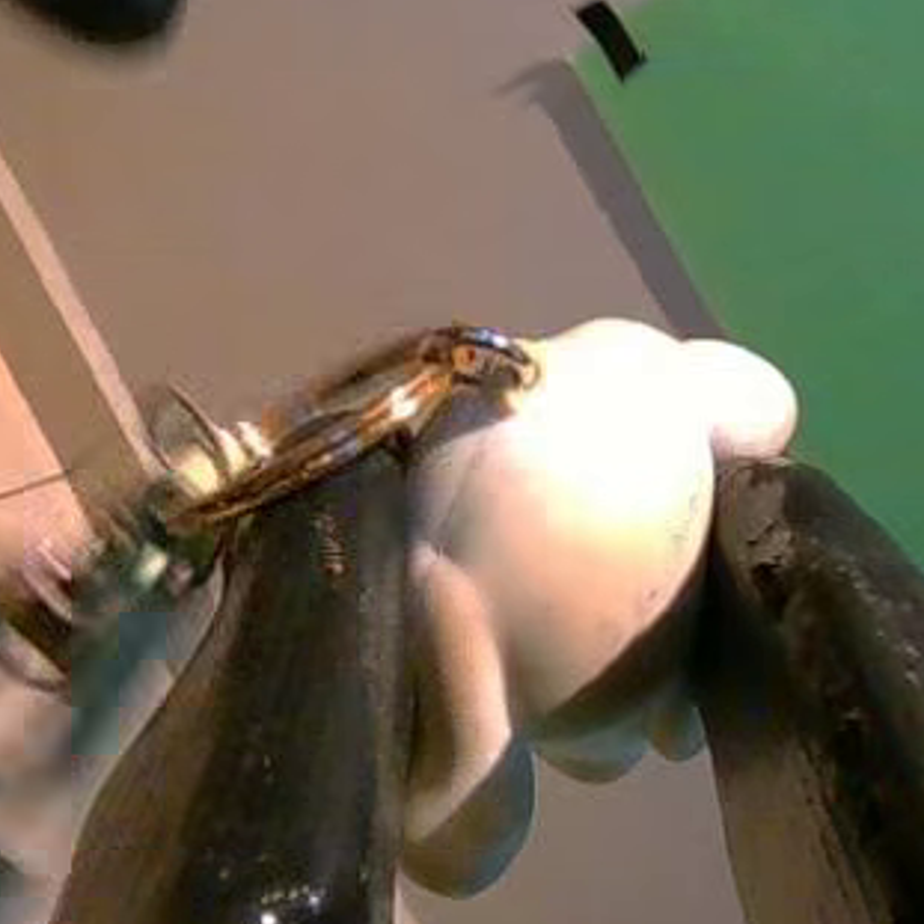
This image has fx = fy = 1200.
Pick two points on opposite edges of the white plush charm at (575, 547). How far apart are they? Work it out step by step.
Actual span ≈ 4.4 cm
Endpoints: (475, 888), (641, 324)
Span in pixels = √((641 − 475)² + (888 − 324)²) = 588 px
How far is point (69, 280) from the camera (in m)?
0.946
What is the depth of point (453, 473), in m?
0.084
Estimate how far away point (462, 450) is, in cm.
8.4
